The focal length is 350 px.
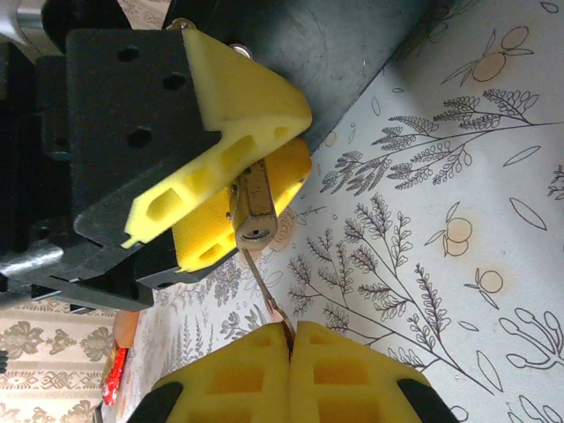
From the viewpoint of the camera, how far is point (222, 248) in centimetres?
13.3

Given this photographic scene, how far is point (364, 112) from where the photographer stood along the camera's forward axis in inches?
7.03

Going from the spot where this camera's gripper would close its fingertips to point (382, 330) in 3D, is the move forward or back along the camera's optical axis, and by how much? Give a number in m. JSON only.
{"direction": "forward", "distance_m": 0.043}

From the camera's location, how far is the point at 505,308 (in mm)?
100

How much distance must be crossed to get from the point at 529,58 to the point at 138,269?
0.492 ft

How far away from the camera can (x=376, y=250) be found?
0.488ft

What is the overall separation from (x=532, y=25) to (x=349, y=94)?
0.066 meters

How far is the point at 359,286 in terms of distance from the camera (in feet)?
0.499

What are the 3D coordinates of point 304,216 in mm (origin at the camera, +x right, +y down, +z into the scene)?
(12, 3, 203)

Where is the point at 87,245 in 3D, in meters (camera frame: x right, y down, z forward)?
(-0.046, 0.008, 0.081)

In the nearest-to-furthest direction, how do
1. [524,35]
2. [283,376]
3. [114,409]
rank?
1. [283,376]
2. [524,35]
3. [114,409]

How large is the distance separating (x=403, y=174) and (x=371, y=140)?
3.0cm

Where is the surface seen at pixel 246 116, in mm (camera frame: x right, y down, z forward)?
(-9, -23, 85)

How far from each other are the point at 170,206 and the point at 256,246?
3.2 cm

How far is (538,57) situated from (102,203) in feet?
0.442

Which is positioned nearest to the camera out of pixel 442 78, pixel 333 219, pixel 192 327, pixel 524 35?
pixel 524 35

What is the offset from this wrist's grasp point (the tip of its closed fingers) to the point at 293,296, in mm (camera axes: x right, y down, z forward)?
(4, 12, 100)

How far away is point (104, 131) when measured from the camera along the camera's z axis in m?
0.081

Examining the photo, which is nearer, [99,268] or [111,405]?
[99,268]

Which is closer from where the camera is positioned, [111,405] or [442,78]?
[442,78]

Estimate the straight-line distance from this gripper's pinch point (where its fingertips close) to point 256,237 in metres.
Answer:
0.032

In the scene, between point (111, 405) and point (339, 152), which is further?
point (111, 405)

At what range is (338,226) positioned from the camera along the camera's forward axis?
17.4 centimetres

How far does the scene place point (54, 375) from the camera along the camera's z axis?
0.658 metres

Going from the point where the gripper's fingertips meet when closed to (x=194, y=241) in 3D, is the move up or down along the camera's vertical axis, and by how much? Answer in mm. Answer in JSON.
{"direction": "up", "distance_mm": 25}

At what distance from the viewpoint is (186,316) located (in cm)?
34.1
